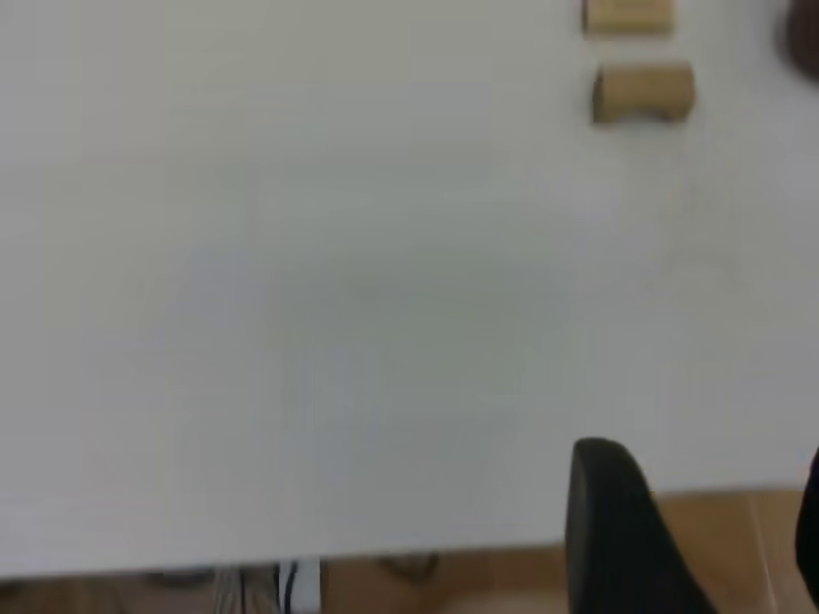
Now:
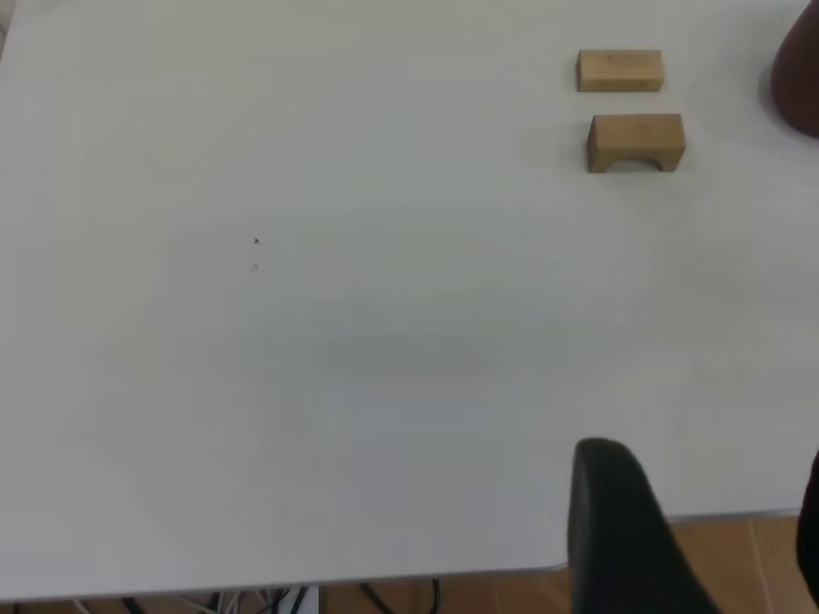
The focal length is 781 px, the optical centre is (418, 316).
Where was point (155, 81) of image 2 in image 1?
[136, 29]
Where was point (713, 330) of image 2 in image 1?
[720, 295]
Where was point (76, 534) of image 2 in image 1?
[72, 509]
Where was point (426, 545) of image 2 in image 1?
[426, 518]
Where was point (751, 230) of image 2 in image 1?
[762, 188]
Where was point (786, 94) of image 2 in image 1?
[802, 40]
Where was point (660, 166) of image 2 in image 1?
[669, 118]
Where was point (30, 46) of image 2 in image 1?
out of view
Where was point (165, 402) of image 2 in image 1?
[158, 374]
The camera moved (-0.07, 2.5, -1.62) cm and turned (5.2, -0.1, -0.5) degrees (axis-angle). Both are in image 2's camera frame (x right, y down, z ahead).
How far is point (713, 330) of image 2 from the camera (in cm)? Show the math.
In image 1: (720, 295)
Lens distortion: small
Without the rotation = (720, 295) rotated by (-5.2, 0.1, 0.5) degrees = (722, 369)
Disparity in y = 369 − 330 = 39 px
Pixels from centre = 369 − 316 = 53 px
Depth = (focal length × move down − pixels from centre × move ahead) / disparity = (781 × 2.5 − 53 × (-1.62)) / 39 = (1952.5 − (-85.86)) / 39 = 2038.36 / 39 = 52.3 cm
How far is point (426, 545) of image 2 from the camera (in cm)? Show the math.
In image 1: (426, 518)
Lens distortion: small
Without the rotation = (426, 518) rotated by (-5.2, 0.1, 0.5) degrees = (425, 596)
Disparity in y = 596 − 545 = 51 px
Pixels from centre = 596 − 316 = 280 px
Depth = (focal length × move down − pixels from centre × move ahead) / disparity = (781 × 2.5 − 280 × (-1.62)) / 51 = (1952.5 − (-453.6)) / 51 = 2406.1 / 51 = 47.2 cm
